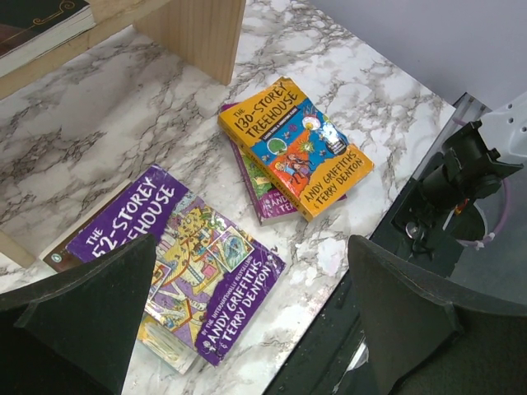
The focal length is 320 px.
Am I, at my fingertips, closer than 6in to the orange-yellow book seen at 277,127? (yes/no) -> No.
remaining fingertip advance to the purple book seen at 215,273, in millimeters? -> 83mm in the pointing direction.
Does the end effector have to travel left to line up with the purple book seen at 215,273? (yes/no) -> Yes.
